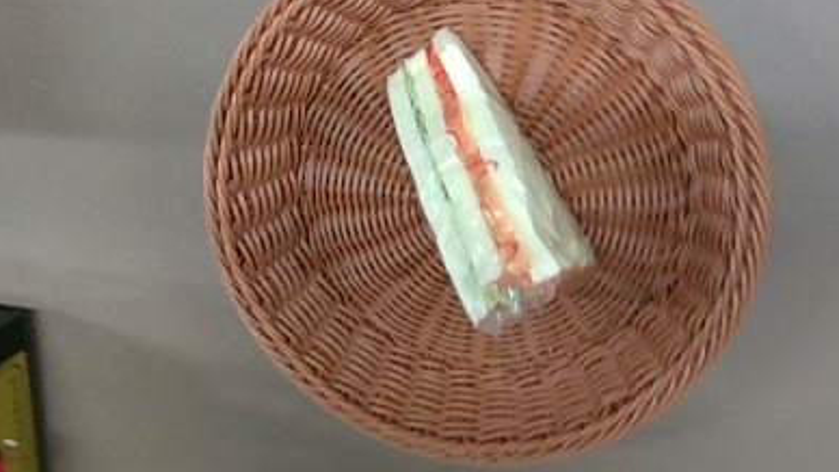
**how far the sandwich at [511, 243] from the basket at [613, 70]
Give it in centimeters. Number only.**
13.2

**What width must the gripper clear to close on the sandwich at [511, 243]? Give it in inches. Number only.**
2.3

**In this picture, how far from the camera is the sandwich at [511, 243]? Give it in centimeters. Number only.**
36.6

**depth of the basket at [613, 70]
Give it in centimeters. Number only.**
44.4

